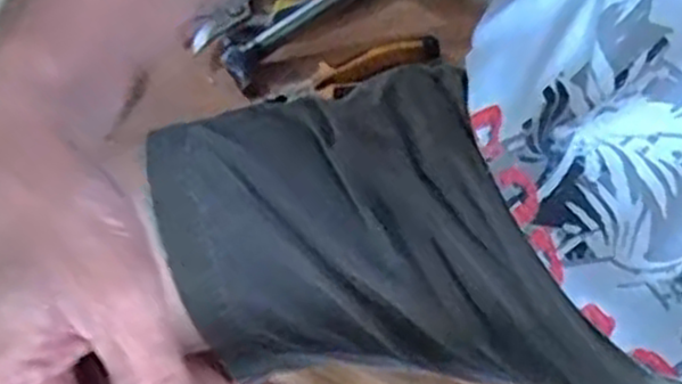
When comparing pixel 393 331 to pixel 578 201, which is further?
pixel 393 331

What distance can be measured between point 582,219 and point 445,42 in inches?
15.08

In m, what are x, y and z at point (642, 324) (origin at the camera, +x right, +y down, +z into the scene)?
(0.137, 0.060, 0.382)

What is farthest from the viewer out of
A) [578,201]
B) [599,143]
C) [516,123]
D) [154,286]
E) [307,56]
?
[307,56]

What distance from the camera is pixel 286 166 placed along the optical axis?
0.498 meters

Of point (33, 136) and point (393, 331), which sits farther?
point (393, 331)

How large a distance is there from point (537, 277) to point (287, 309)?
0.148 m

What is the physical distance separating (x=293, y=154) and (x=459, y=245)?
0.110 meters

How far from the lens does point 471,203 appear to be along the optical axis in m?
0.482

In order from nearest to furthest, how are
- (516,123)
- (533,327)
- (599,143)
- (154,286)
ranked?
(154,286)
(599,143)
(516,123)
(533,327)

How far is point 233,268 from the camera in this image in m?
0.501

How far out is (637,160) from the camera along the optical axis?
340mm

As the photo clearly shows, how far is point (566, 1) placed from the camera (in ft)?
1.249

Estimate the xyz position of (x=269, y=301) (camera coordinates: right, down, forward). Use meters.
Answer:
(-0.041, 0.064, 0.506)

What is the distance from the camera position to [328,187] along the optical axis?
0.490m

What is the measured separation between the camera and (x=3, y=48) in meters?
0.300

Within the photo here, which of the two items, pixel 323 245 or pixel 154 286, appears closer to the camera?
pixel 154 286

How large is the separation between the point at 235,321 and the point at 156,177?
0.096 m

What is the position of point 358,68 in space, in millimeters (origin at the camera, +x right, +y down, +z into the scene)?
(14, -100, 692)

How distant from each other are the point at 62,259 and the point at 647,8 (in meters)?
0.236

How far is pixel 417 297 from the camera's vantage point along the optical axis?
0.488 meters

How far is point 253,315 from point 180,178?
90 millimetres

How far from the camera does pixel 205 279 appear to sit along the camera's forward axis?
1.627 ft
